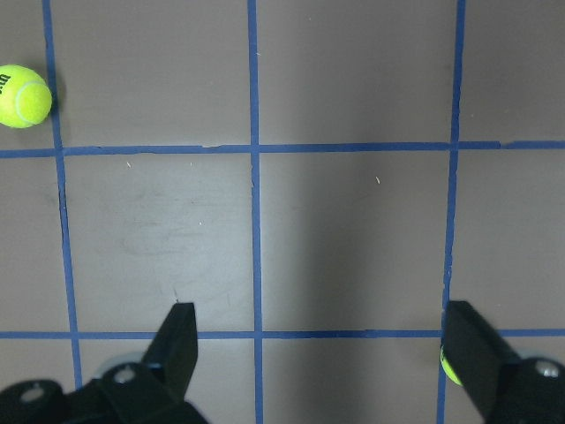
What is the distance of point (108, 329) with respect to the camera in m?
0.528

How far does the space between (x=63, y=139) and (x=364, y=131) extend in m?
0.360

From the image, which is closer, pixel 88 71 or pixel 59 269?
pixel 88 71

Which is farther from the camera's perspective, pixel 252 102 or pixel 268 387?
pixel 268 387

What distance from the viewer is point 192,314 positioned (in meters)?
0.140

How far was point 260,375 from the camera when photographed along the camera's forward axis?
535 millimetres

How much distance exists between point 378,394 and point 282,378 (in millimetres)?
127

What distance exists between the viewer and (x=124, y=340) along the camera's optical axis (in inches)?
20.87

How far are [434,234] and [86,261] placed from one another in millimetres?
434

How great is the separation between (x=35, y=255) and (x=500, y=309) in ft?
1.928

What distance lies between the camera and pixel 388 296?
51.8 cm

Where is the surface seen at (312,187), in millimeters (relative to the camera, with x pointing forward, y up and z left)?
(500, 28, -27)

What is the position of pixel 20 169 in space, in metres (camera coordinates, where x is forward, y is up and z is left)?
(0.499, 0.050, 0.326)

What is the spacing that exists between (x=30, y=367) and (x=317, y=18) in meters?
0.566

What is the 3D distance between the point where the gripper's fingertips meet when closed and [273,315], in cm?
37.8

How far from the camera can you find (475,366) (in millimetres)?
119

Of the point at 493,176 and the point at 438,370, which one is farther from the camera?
the point at 438,370

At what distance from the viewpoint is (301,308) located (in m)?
0.522

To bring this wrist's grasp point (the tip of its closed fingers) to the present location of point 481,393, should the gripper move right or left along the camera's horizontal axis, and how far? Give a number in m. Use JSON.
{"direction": "right", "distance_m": 0.042}

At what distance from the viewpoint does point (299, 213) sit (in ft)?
1.655

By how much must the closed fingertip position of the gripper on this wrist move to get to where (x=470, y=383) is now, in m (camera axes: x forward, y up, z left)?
(-0.036, -0.013, -0.042)

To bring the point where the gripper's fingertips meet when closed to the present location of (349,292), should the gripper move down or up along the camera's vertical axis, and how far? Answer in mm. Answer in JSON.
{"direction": "down", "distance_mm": 65}

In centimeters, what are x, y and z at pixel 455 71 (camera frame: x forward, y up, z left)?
(48.0, 16.2, -19.3)

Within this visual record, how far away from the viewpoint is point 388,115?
0.487m

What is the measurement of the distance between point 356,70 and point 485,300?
1.070ft
